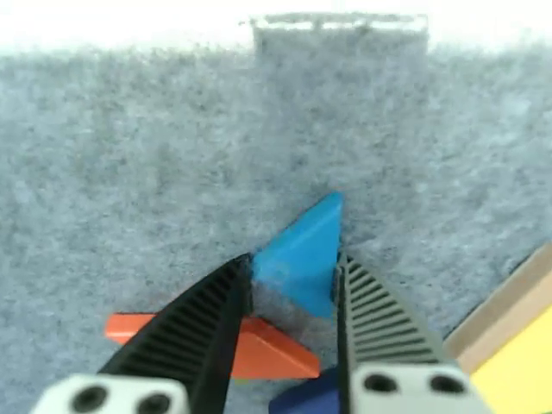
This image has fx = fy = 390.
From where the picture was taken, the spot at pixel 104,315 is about 0.140 metres away.
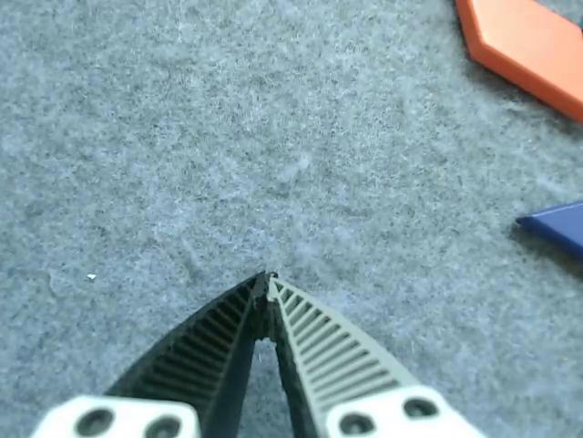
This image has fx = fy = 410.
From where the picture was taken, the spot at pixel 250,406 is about 0.152 metres away.
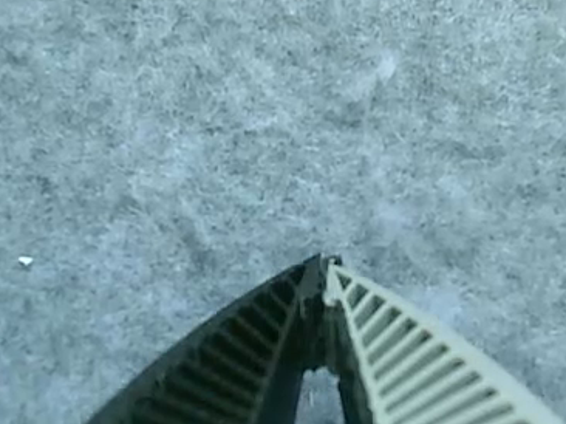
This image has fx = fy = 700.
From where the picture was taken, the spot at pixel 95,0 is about 0.155 metres away.
